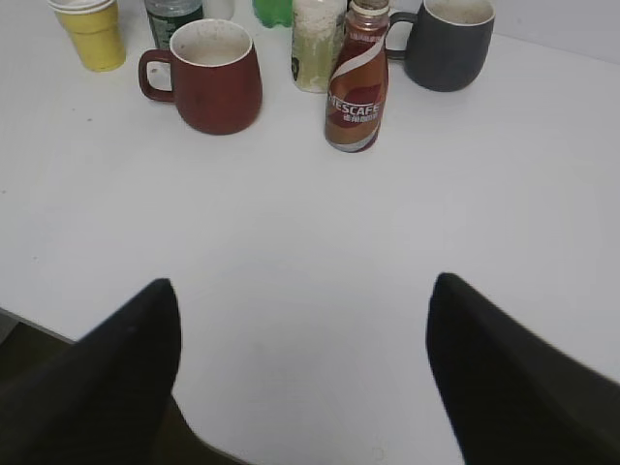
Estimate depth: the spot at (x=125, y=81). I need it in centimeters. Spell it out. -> Fifty-two centimetres.
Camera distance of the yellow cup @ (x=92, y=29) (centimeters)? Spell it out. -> Forty-nine centimetres.
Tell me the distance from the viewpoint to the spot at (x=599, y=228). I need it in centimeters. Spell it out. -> Forty-three centimetres.
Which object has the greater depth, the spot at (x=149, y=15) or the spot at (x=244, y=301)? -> The spot at (x=149, y=15).
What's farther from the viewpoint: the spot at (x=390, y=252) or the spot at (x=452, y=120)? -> The spot at (x=452, y=120).
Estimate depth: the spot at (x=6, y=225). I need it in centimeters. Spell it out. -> Forty-one centimetres.
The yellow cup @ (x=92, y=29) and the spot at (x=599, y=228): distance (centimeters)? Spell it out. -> Fifty-three centimetres.
